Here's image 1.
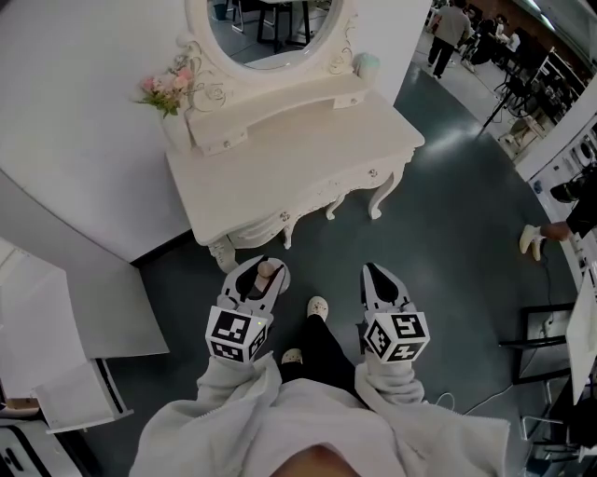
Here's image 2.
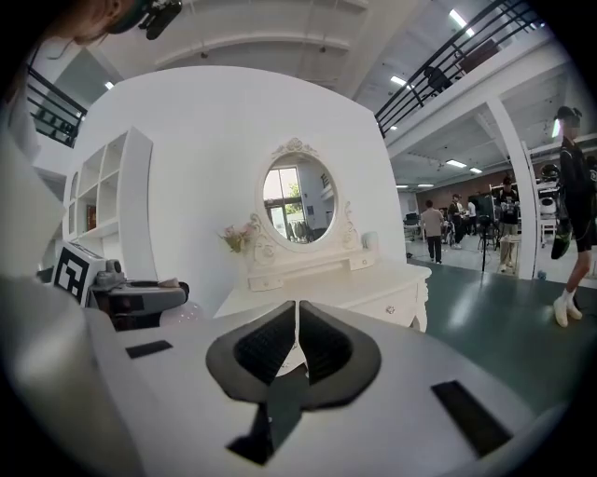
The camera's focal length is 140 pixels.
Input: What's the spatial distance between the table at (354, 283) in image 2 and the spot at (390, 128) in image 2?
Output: approximately 375.5 centimetres
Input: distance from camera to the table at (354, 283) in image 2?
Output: approximately 59.3 centimetres
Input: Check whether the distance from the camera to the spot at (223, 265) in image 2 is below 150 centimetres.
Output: yes
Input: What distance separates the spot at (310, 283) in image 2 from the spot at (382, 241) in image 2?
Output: approximately 63.5 centimetres
